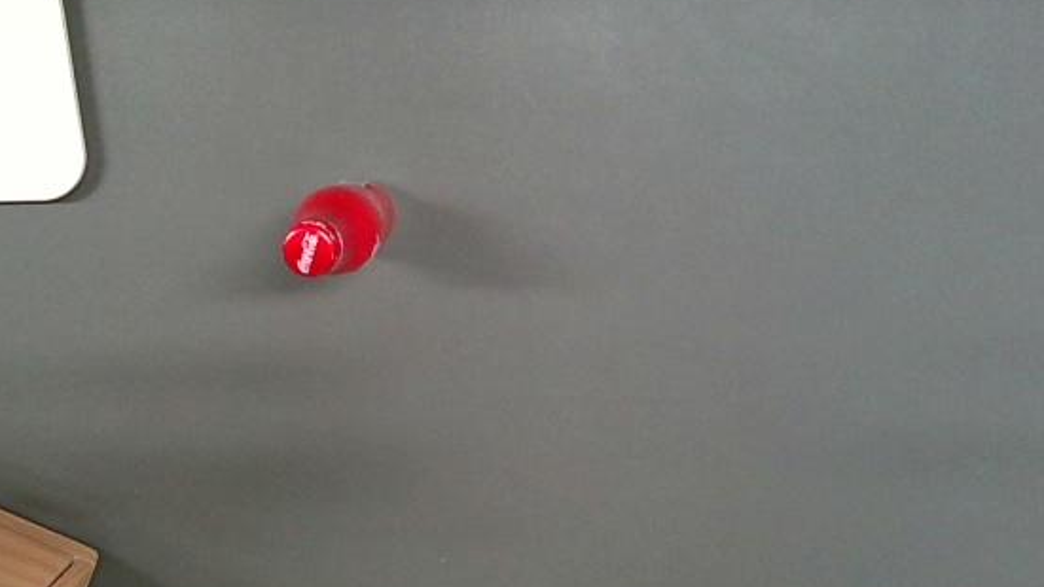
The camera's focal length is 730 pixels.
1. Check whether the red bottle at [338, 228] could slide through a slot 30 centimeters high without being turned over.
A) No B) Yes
B)
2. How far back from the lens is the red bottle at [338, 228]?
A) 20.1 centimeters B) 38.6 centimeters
B)
